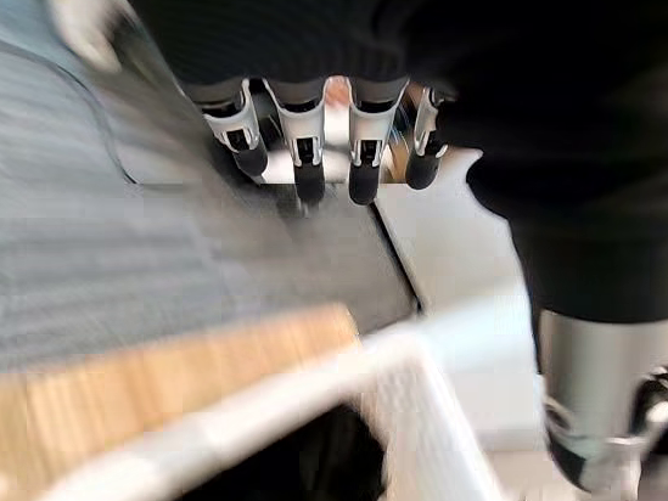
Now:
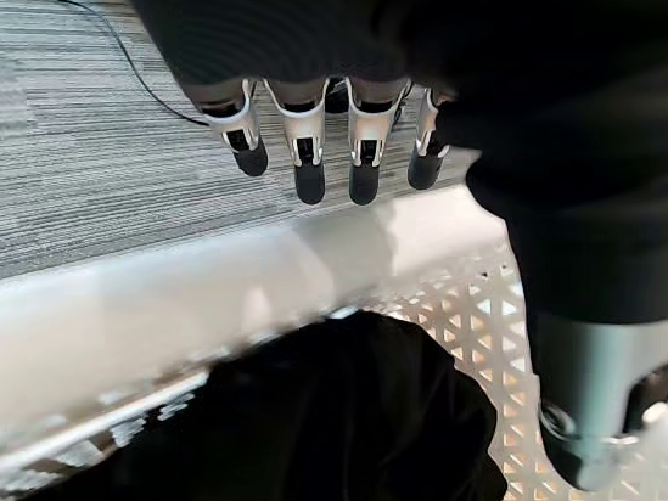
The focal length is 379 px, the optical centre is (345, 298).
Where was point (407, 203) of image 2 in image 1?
[382, 354]
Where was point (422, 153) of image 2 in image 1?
on the gripper
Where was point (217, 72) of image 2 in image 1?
on the gripper
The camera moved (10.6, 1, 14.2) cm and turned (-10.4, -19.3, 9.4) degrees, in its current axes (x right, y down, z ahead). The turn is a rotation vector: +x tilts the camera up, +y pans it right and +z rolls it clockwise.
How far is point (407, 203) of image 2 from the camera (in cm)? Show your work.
Match in image 1: (382, 354)
Lens distortion: small
Without the rotation = (382, 354) rotated by (10.4, 19.3, -9.4) degrees = (523, 268)
Parallax in x = 523 − 407 = 116 px
Pixels from centre = 523 − 345 = 178 px
Depth = (focal length × move right − pixels from centre × move ahead) ÷ parallax = (379 × 10.6 − 178 × 14.2) ÷ 116 = (4017.4 − 2527.6) ÷ 116 = 1489.8 ÷ 116 = 12.8 cm
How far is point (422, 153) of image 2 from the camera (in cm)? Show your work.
Match in image 1: it moves with the camera, so can't triangulate
Depth by eye ≈ 13.2 cm
